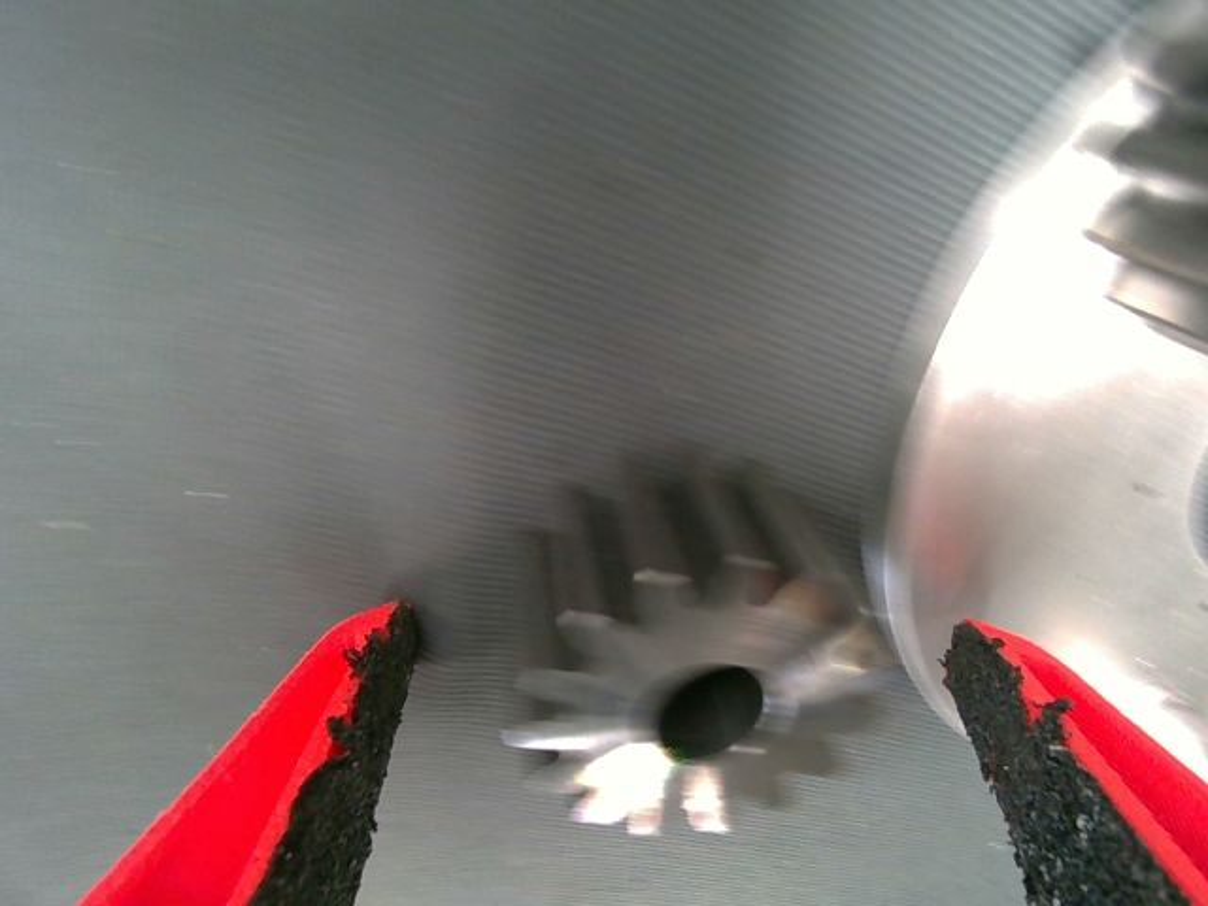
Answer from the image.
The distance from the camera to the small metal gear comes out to 7.6 cm.
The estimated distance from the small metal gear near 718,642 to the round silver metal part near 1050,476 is 5.0 cm.
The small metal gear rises 2.5 cm from the work surface.
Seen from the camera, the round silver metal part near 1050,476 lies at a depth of 9.3 cm.
